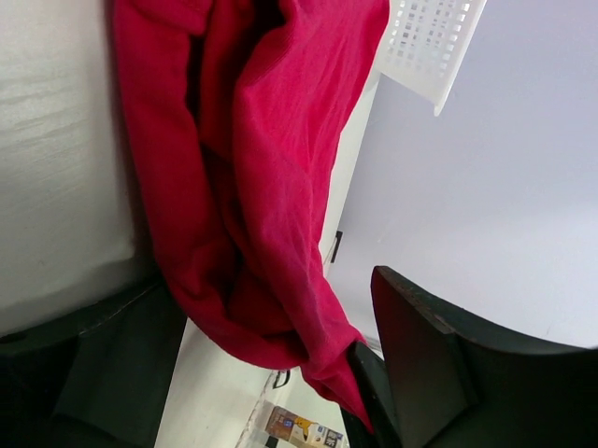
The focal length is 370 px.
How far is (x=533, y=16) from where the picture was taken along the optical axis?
0.589m

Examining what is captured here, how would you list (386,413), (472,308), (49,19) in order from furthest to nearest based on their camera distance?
(472,308) > (386,413) > (49,19)

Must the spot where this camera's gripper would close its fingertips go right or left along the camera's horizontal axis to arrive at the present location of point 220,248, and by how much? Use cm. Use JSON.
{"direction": "left", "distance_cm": 1.9}

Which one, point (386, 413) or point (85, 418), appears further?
point (386, 413)

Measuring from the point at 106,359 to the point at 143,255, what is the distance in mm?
44

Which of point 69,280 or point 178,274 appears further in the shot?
point 178,274

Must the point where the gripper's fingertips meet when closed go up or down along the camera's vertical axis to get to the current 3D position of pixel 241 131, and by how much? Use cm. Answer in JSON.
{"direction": "up", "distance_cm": 4.2}

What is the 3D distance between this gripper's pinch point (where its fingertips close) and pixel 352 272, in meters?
0.844

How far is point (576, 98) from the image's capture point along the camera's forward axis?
62.4cm

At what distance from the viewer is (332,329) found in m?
0.156

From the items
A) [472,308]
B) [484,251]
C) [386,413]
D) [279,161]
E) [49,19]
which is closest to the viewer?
[49,19]

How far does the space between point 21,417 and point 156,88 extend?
0.071 metres

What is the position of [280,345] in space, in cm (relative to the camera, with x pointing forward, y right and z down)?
(13.6, -0.5, 4.3)

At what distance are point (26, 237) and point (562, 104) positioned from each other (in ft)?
2.626

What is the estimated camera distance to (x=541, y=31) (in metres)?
0.595

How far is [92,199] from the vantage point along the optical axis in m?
0.090

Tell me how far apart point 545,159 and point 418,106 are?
0.259 meters

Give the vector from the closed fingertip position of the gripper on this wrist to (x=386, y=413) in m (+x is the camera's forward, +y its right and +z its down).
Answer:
(0.005, 0.044, 0.062)

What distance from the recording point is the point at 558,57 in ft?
1.983

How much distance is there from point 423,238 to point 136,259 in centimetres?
81.7

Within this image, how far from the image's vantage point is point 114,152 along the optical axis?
92 millimetres

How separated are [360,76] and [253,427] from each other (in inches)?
19.45

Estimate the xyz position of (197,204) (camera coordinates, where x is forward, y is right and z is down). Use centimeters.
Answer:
(10.7, -2.9, -0.7)

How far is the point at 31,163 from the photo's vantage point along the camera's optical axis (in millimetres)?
70

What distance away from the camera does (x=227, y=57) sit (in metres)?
0.090

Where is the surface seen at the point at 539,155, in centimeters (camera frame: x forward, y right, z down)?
(68.7, 46.5, -14.2)

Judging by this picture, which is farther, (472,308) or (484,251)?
(472,308)
